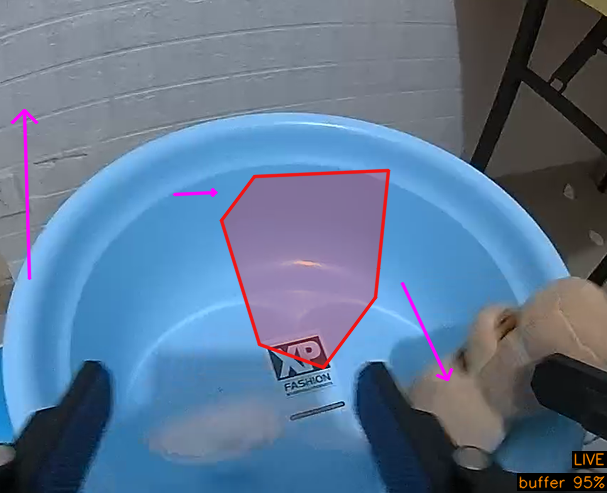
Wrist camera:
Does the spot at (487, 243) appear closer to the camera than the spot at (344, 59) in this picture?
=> yes
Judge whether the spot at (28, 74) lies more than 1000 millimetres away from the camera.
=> no
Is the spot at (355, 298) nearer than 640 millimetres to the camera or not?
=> yes
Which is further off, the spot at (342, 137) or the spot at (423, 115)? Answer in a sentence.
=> The spot at (423, 115) is further.
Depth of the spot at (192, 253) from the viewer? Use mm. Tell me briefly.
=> Close to 248 millimetres.
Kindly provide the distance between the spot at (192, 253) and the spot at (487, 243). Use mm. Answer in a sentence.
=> I get 170 millimetres.
